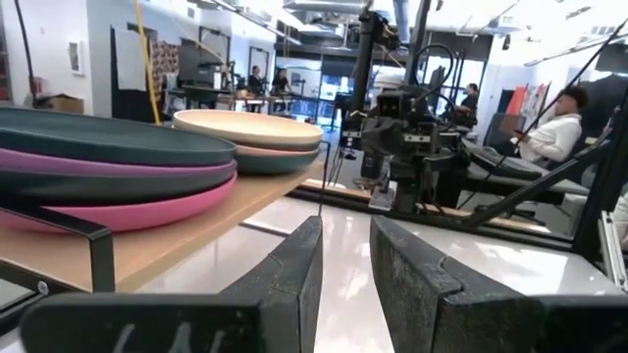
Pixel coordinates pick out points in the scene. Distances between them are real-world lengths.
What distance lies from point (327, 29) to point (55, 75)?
449.8 cm

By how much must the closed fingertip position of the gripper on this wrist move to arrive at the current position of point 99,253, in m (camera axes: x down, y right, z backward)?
(0.016, -0.113, -0.040)

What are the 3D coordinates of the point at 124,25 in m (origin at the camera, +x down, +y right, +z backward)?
(-2.447, -3.062, -4.998)

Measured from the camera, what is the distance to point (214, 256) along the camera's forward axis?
0.46 metres

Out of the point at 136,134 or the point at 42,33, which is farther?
the point at 42,33

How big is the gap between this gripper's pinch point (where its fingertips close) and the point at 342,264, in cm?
39.5

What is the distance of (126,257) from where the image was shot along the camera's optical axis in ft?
0.60

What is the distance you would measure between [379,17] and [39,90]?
643.2cm

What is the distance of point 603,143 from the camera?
0.59 meters

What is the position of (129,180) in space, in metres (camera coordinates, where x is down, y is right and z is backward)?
(0.001, -0.111, -0.187)

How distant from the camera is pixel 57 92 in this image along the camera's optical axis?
5177 millimetres

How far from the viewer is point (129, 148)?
0.18 m

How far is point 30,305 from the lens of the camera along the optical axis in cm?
31.6

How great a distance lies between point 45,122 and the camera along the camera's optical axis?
0.27 m

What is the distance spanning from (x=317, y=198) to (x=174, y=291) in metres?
0.43

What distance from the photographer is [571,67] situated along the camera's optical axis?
4614mm

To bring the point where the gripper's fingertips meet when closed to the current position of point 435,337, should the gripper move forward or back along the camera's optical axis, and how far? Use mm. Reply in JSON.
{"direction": "back", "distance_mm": 49}

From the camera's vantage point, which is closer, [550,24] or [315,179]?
[315,179]

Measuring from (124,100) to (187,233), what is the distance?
573.5cm

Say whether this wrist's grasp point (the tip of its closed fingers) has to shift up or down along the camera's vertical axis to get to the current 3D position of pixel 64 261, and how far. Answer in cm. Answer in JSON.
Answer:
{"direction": "down", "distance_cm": 2.6}

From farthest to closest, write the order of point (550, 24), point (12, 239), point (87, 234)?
point (550, 24), point (12, 239), point (87, 234)

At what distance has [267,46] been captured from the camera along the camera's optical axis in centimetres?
522.9

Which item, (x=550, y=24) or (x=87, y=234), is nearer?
(x=87, y=234)

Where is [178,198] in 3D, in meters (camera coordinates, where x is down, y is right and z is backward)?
(0.013, -0.096, -0.221)

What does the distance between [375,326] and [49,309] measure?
0.37 metres

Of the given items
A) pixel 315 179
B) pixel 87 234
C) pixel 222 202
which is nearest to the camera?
pixel 87 234
